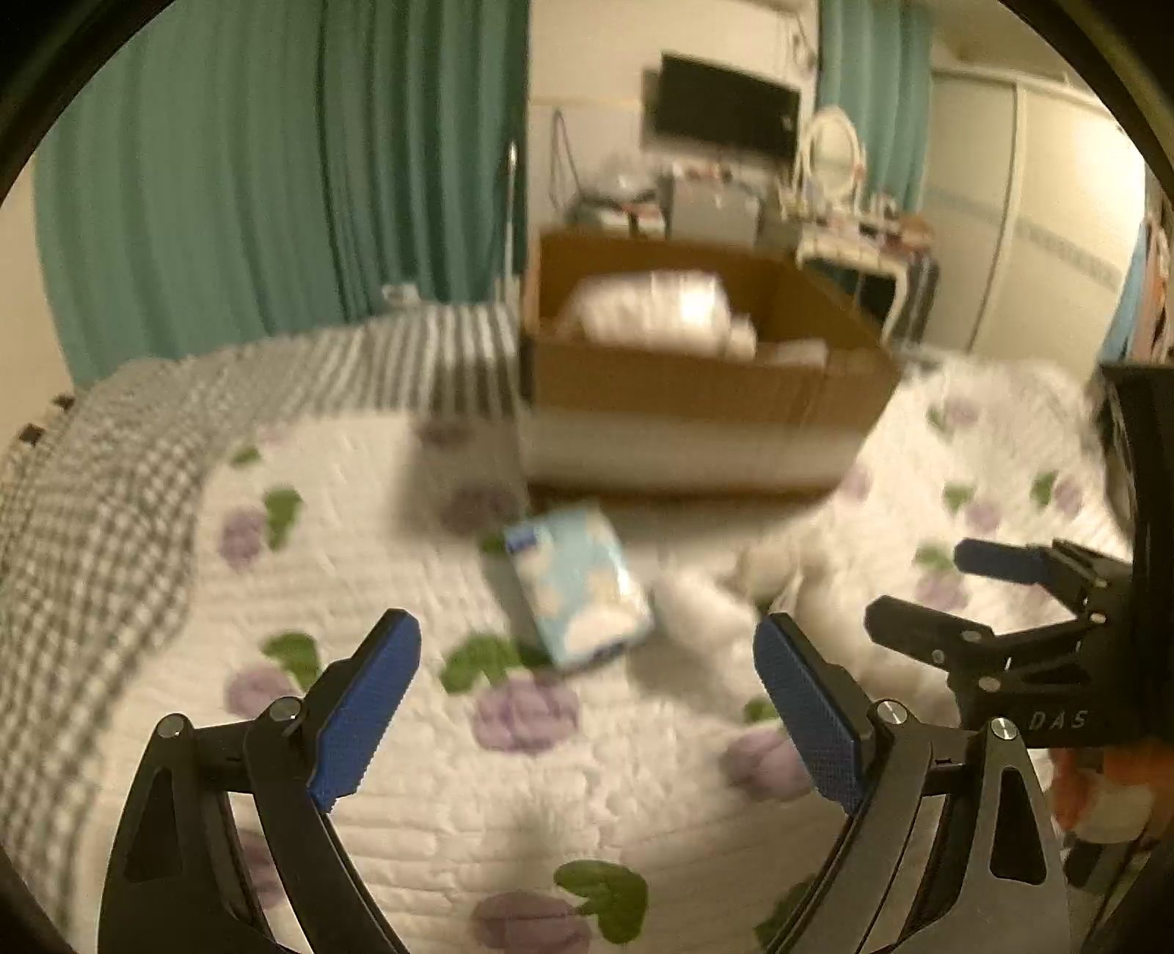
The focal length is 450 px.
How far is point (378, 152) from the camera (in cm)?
144.9
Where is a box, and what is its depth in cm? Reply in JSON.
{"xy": [637, 422], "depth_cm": 20.9}
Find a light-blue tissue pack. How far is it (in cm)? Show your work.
Position in the image: (588, 604)
Edges: (552, 512), (608, 656)
Apparent size = √((608 - 552)² + (656 - 512)²) = 155 px
Physical size ≈ 7.9 cm
Distance from the camera = focal length · physical size / apparent size = 450 · 7.9 / 155 = 22.9 cm
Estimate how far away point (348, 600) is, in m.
0.221
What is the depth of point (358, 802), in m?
0.149
